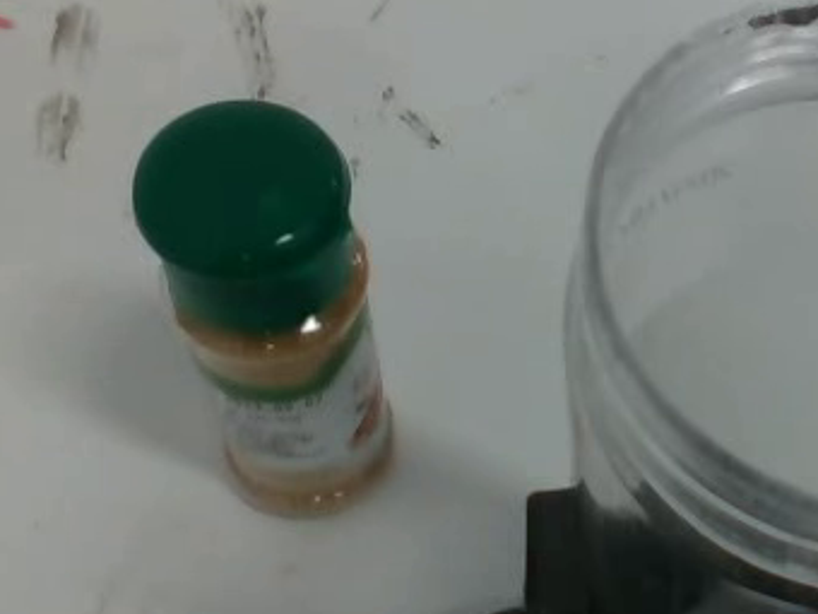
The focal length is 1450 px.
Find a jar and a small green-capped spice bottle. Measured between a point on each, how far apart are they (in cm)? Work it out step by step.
Jar: at (775, 550), depth ≈ 15.4 cm
Small green-capped spice bottle: at (241, 186), depth ≈ 24.7 cm
Gap in the image plane ≈ 9.2 cm
Depth gap = 24.7 - 15.4 = 9.3 cm
Total distance = sqrt(gap in the image plane^2 + depth gap^2) = sqrt(9.2^2 + 9.3^2) = 13.1 cm
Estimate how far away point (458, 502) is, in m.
0.328
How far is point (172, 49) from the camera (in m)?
0.392
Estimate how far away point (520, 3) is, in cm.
40.4
